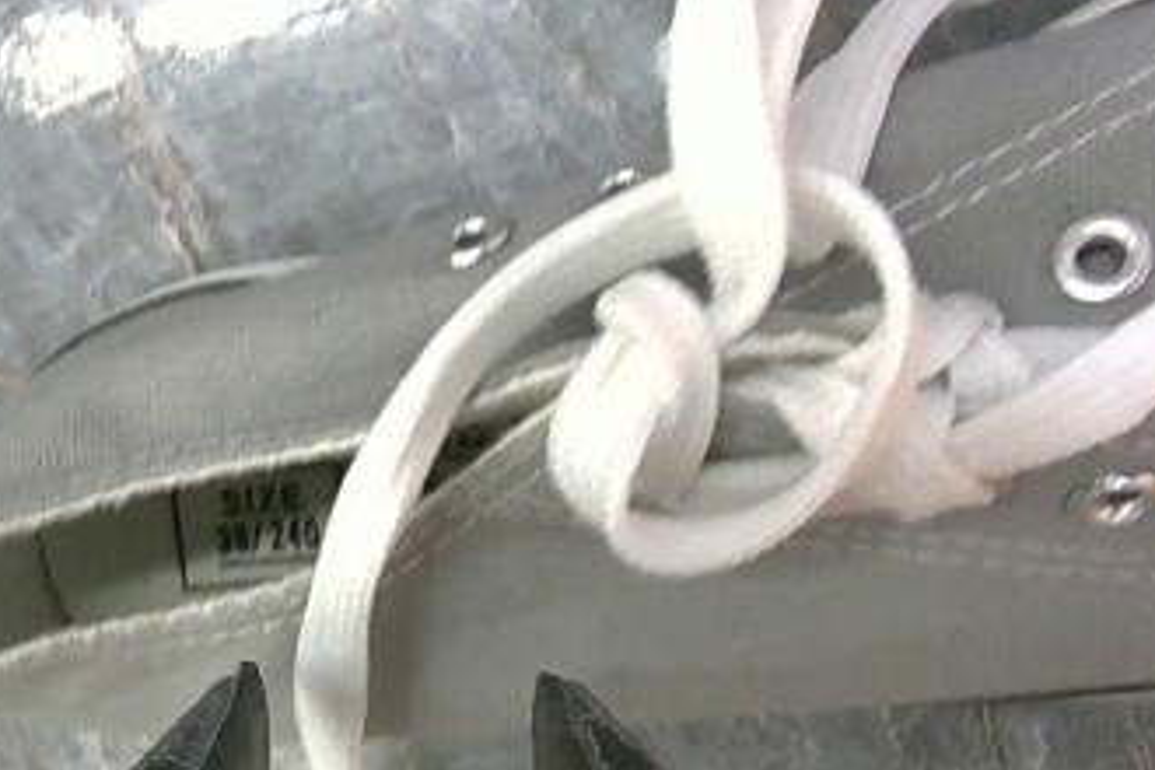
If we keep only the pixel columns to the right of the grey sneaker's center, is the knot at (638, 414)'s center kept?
no
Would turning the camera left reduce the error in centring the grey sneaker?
no
